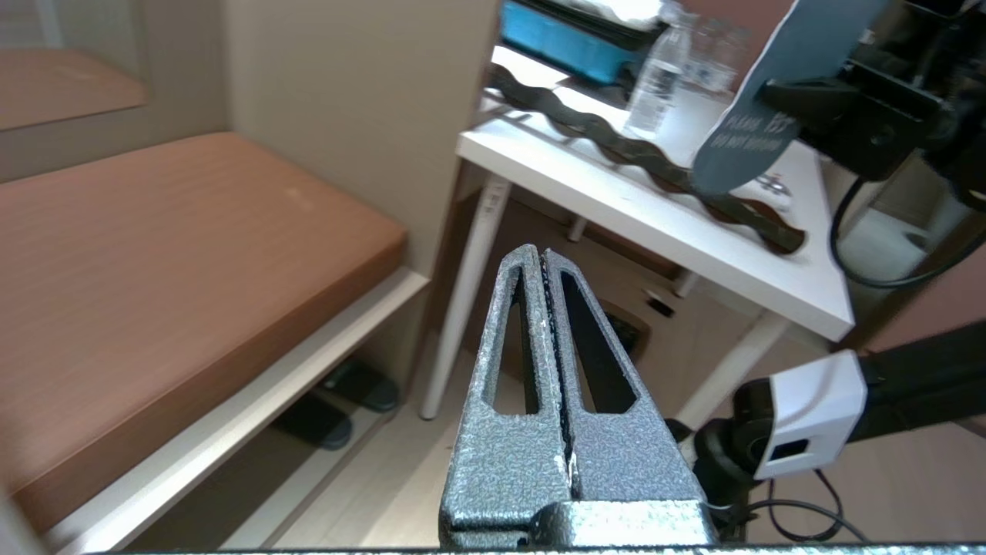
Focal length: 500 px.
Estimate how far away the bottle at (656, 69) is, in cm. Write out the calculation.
True size ≈ 6.4 cm
Edge pixels: (643, 65), (680, 79)
Apparent size = √((680 - 643)² + (79 - 65)²) = 40 px
Distance from the camera = focal length × true size / apparent size = 500 × 6.4 / 40 = 80.0 cm
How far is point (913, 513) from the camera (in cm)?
139.8
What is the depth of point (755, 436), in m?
0.515
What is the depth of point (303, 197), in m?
0.843
